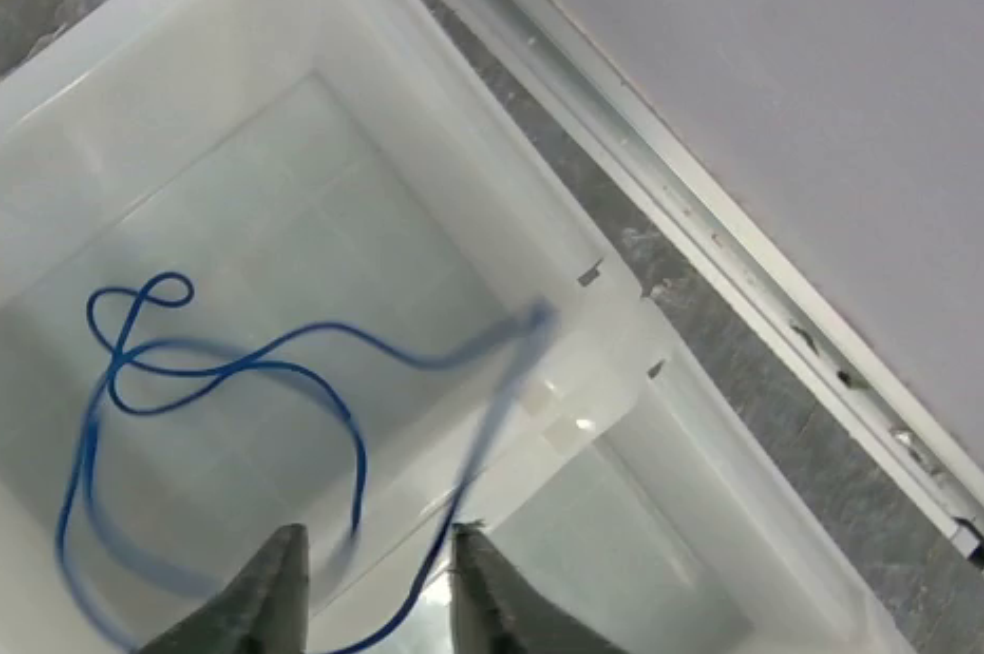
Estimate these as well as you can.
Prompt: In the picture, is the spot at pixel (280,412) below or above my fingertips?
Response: Above

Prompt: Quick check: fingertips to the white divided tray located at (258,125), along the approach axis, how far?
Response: 0.143 m

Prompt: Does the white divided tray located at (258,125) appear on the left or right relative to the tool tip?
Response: Left

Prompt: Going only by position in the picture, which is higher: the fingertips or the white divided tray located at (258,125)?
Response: The white divided tray located at (258,125)

